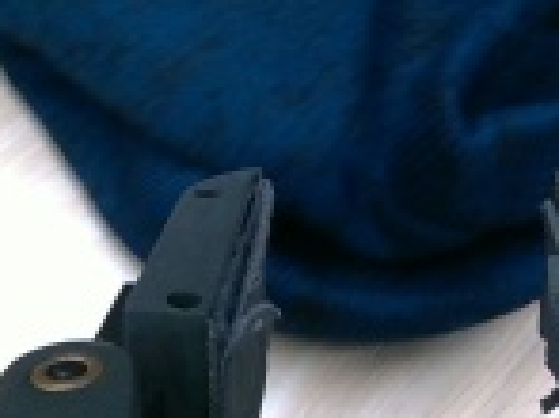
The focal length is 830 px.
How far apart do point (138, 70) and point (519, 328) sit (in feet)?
0.315

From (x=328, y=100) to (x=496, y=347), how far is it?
6.1 centimetres

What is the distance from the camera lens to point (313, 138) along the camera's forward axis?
16.1 cm

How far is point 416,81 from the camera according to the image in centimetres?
15.5

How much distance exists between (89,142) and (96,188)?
1.1 centimetres

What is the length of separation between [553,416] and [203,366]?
105 mm

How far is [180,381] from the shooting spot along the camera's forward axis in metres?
0.077

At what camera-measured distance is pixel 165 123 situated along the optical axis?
172 millimetres

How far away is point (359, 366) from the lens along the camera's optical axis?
168mm

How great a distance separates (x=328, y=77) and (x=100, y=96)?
0.166 ft

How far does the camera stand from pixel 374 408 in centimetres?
16.3

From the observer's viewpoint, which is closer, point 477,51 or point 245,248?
point 245,248

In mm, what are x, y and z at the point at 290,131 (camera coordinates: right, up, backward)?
(3, 15, -163)

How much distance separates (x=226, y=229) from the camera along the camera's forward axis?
3.60 inches

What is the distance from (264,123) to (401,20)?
3.5cm

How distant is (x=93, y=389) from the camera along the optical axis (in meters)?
0.070

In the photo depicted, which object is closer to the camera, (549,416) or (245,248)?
(245,248)

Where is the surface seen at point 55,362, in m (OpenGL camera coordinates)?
(-0.019, -0.013, -0.074)

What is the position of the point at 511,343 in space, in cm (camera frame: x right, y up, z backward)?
(4.8, -2.8, -16.6)

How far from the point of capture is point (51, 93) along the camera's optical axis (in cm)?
19.7
